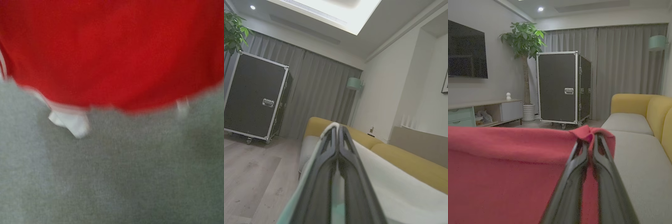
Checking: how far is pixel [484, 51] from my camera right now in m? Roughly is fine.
2.8 meters
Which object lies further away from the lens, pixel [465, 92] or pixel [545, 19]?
Pixel [545, 19]
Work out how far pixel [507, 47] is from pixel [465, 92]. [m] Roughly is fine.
1.3 meters
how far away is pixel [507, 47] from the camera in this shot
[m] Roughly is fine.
3.3 meters
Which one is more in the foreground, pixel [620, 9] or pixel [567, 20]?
Pixel [620, 9]
